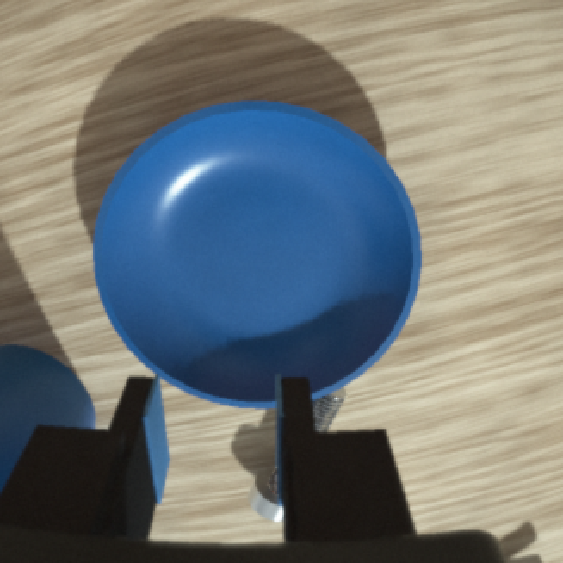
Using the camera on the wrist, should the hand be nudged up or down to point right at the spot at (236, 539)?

Down

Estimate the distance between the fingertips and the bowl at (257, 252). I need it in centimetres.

8.9 centimetres

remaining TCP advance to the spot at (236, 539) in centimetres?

9.3 centimetres

